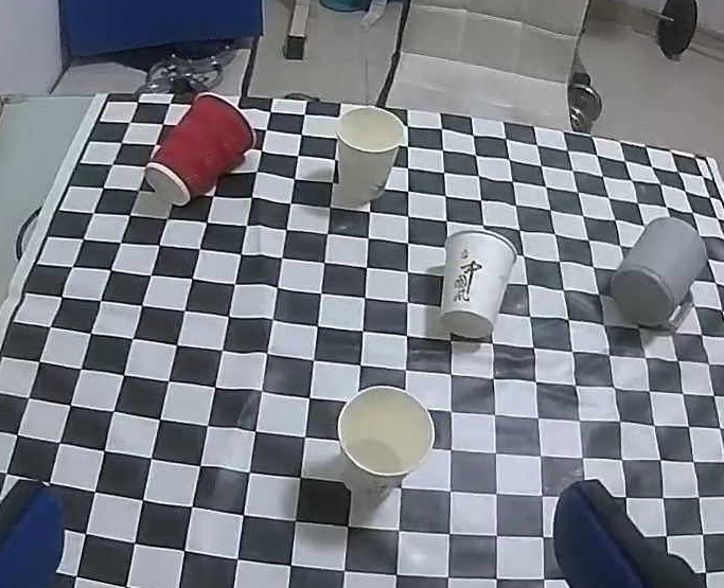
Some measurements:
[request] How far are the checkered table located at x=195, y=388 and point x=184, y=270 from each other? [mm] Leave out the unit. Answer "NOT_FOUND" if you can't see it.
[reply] 139
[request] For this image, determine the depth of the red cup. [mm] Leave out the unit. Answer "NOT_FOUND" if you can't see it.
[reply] 691
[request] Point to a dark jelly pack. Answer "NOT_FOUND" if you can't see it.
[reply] NOT_FOUND
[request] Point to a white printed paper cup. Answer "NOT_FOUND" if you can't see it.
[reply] x=476, y=282
